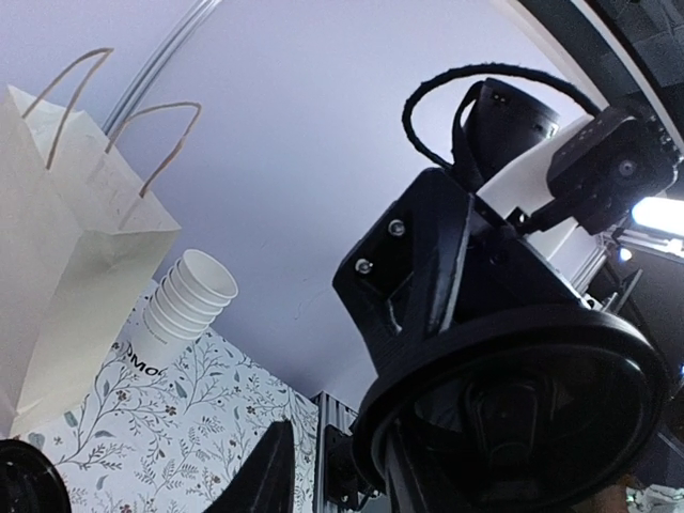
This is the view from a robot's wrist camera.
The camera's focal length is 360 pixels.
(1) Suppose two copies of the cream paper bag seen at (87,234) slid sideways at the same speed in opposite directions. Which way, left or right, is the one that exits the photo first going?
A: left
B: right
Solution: A
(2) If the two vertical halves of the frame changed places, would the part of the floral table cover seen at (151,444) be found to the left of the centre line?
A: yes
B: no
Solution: B
